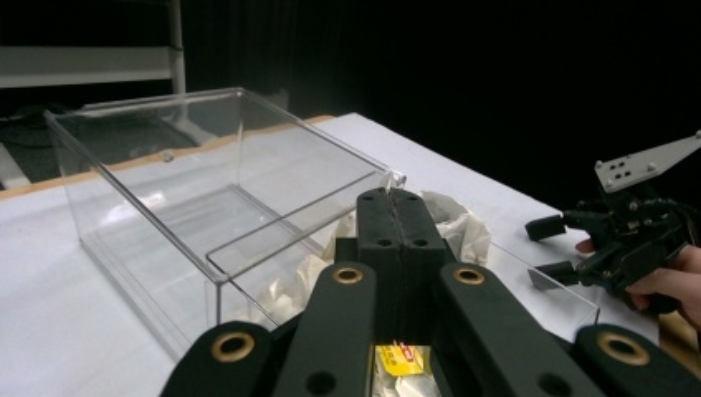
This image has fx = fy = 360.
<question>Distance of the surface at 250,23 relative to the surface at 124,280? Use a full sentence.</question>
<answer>The surface at 250,23 lies at a distance from the surface at 124,280 of about 86.1 inches.</answer>
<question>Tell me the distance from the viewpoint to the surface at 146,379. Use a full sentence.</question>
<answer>The camera is separated from the surface at 146,379 by 8.4 inches.</answer>
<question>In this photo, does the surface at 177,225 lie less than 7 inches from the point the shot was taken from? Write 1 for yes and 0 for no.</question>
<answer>0</answer>
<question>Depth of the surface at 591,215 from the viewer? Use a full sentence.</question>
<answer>The surface at 591,215 sits 15.0 inches from the camera.</answer>
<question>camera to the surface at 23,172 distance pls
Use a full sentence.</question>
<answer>The camera sees the surface at 23,172 at a depth of 48.3 inches.</answer>
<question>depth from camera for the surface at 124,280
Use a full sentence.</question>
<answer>The range from the camera to the surface at 124,280 is 9.4 inches.</answer>
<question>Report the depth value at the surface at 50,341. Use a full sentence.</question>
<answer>The distance from the camera to the surface at 50,341 is 8.6 inches.</answer>
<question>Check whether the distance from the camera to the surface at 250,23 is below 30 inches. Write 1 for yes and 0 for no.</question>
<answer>0</answer>
